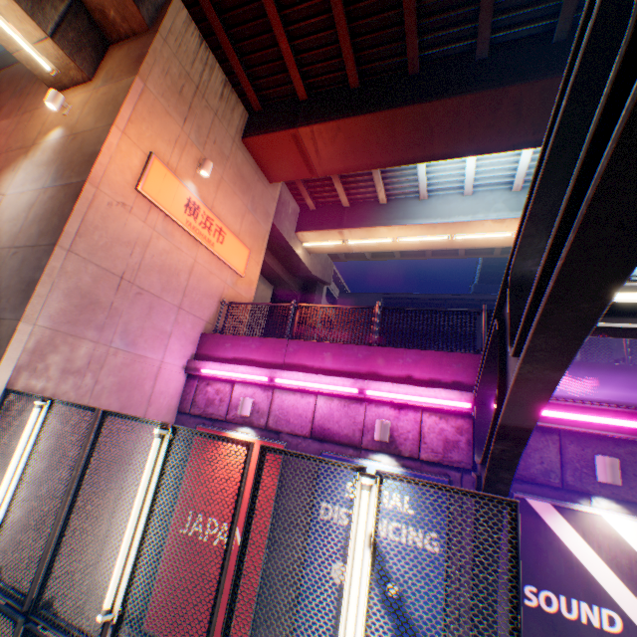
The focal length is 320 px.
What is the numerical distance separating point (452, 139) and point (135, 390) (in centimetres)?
1122

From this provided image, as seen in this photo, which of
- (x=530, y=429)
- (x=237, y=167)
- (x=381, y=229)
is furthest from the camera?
(x=381, y=229)

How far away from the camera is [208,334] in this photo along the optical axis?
31.2ft

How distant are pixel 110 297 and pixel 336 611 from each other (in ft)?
25.6

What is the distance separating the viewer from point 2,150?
341 inches

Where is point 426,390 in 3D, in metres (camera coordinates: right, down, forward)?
(2.28, 1.52, 6.71)

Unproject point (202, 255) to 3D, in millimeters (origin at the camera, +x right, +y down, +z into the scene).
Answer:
(-3467, -1890, 9523)

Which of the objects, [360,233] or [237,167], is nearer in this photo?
[237,167]

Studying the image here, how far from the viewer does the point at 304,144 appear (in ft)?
35.2

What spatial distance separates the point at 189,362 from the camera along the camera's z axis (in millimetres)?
9117

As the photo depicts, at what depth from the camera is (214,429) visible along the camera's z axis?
26.8ft

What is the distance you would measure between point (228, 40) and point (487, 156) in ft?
31.2

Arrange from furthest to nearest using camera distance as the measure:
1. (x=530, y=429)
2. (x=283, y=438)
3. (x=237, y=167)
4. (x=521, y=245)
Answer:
(x=237, y=167) → (x=283, y=438) → (x=530, y=429) → (x=521, y=245)

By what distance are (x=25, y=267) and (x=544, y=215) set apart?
8215 millimetres

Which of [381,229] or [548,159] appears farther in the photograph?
[381,229]

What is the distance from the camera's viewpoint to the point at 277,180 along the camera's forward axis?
12594mm

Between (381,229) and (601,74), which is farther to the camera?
(381,229)

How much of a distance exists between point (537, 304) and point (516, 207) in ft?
42.2

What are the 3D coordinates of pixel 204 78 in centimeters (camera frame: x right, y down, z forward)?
(-332, -701, 929)

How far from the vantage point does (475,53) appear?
8492 millimetres

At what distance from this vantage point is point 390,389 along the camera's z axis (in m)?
6.97

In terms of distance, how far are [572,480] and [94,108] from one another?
1266 centimetres

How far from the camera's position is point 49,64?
7.84 metres
